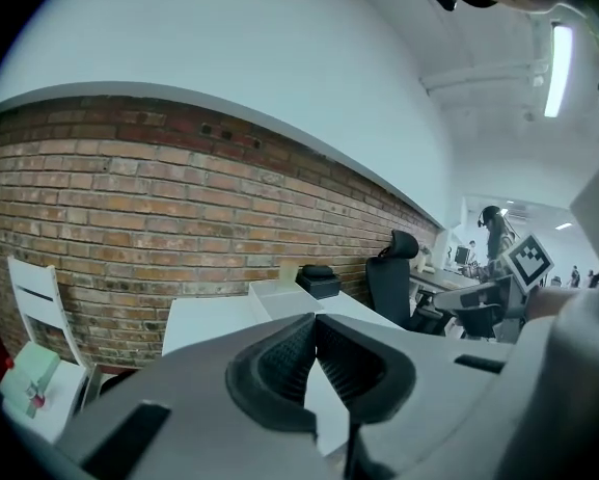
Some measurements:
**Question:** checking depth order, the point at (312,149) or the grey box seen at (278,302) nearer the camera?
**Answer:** grey box seen at (278,302)

